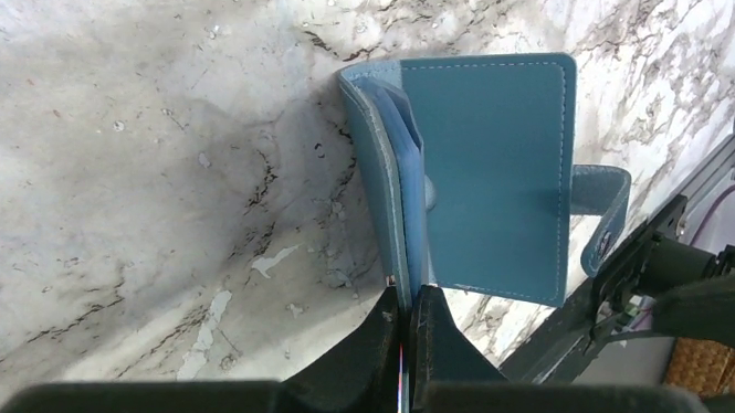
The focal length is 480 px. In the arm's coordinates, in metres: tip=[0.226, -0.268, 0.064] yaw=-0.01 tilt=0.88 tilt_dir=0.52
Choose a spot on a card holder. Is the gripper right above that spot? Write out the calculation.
Card holder: pixel (460, 120)
Spot straight below the gripper: (311, 241)
Error right in the image: about 0.047 m
Error up in the image: about 0.043 m
Image right, in the arm's axes = (cos(yaw), sin(yaw)) = (cos(-0.01), sin(-0.01)) = (1.000, -0.010)
Image up, in the arm's axes = (-sin(yaw), cos(yaw)) = (0.010, 1.000)
Move = error right * image right + error up * image up = 0.047 * (1.000, -0.010) + 0.043 * (0.010, 1.000) = (0.047, 0.043) m
Target = tip + move = (0.226, -0.268) + (0.047, 0.043) = (0.273, -0.225) m
Distance to move = sqrt(0.047^2 + 0.043^2) = 0.064 m
Lined up (within 0.02 m)? 0.064 >= 0.02, so no
